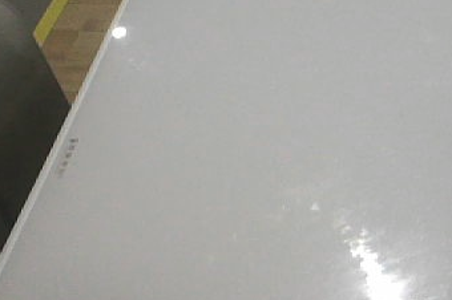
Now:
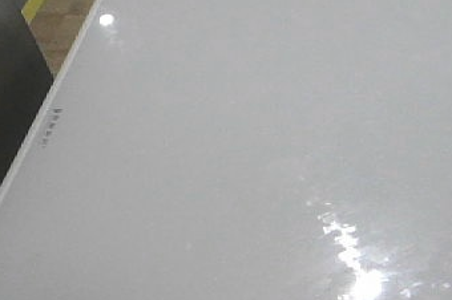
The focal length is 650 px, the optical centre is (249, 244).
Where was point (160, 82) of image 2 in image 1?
[173, 107]
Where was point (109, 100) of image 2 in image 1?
[123, 126]
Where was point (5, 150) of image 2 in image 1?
[21, 175]
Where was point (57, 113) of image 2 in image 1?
[72, 140]
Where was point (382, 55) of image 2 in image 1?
[395, 75]
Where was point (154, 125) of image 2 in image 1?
[168, 150]
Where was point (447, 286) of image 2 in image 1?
out of view
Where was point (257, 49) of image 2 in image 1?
[269, 72]
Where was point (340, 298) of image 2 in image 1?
out of view
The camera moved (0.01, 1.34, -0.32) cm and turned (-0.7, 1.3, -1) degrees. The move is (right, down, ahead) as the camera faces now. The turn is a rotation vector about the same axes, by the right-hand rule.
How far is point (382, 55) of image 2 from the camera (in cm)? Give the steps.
In image 1: (395, 75)
Lens distortion: small
With the camera's turn undone = (395, 75) rotated by (0.7, -1.3, 1) degrees = (383, 70)
Shift in y = 70 - 55 = 15 px
Pixels from centre = 70 - 244 = -174 px
Depth = (focal length × move down - pixels from centre × move ahead) / shift = (650 × 1.34 - (-174) × (-0.32)) / 15 = (871 - 55.68) / 15 = 815.32 / 15 = 54.4 cm
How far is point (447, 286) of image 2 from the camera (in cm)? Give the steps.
In image 1: out of view, so can't triangulate
Depth ≈ 41.3 cm
